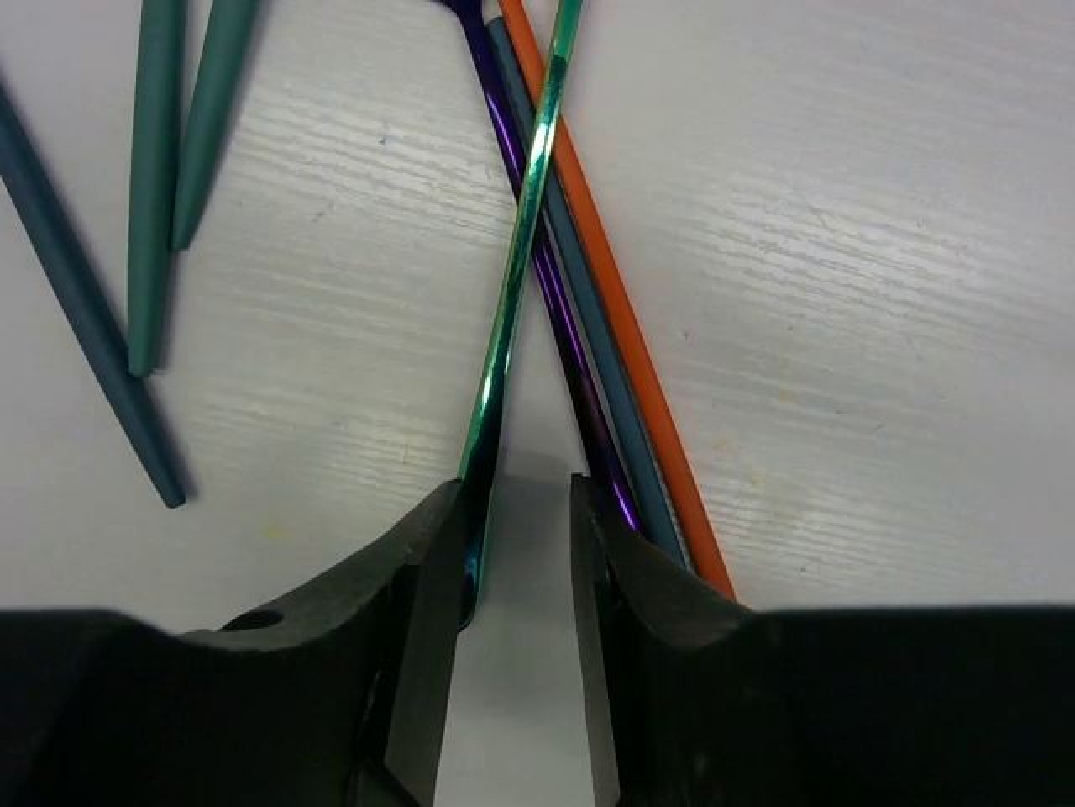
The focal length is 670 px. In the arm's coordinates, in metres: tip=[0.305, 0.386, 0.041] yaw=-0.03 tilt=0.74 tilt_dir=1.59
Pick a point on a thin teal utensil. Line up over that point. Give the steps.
Thin teal utensil: pixel (487, 419)
Where the gripper would land: (519, 488)
Offset right in the image ≈ -0.008 m
Offset up in the image ≈ 0.017 m
Image right, in the arm's axes = (cos(yaw), sin(yaw)) = (cos(-0.03), sin(-0.03)) = (1.000, -0.030)
Image up, in the arm's axes = (-sin(yaw), cos(yaw)) = (0.030, 1.000)
Move = offset right * image right + offset up * image up = -0.008 * (1.000, -0.030) + 0.017 * (0.030, 1.000) = (-0.007, 0.017) m
Goal = tip + move = (0.305, 0.386) + (-0.007, 0.017) = (0.298, 0.403) m
Length of the move = sqrt((-0.007)^2 + 0.017^2) = 0.018 m
Already lined up (within 0.02 m)? 0.018 < 0.02, so yes
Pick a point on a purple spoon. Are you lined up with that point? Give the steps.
Purple spoon: pixel (607, 469)
Where the gripper would land: (519, 488)
Offset right in the image ≈ 0.020 m
Offset up in the image ≈ 0.005 m
Image right, in the arm's axes = (cos(yaw), sin(yaw)) = (cos(-0.03), sin(-0.03)) = (1.000, -0.030)
Image up, in the arm's axes = (-sin(yaw), cos(yaw)) = (0.030, 1.000)
Move = offset right * image right + offset up * image up = 0.020 * (1.000, -0.030) + 0.005 * (0.030, 1.000) = (0.020, 0.004) m
Goal = tip + move = (0.305, 0.386) + (0.020, 0.004) = (0.325, 0.390) m
Length of the move = sqrt(0.020^2 + 0.004^2) = 0.02040 m
Lined up (within 0.02 m)? 0.02040 >= 0.02, so no
